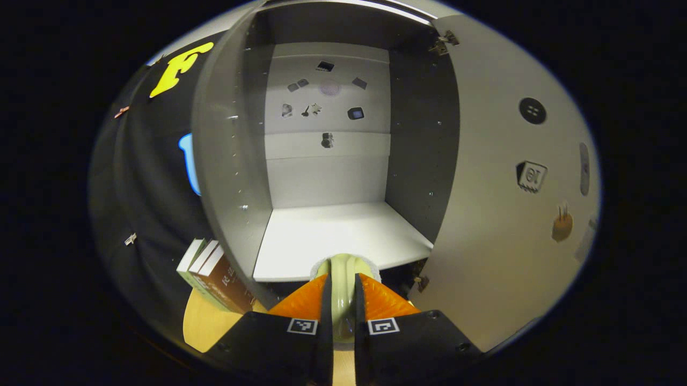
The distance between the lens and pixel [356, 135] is 47.3 centimeters.
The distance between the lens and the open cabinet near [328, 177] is 50.4 centimeters.
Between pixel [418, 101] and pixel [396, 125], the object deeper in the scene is pixel [396, 125].
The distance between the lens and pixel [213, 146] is 16.2 centimeters.
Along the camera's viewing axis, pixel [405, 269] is 40.6 centimeters out.
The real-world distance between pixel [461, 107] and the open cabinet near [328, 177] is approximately 40.5 centimeters.
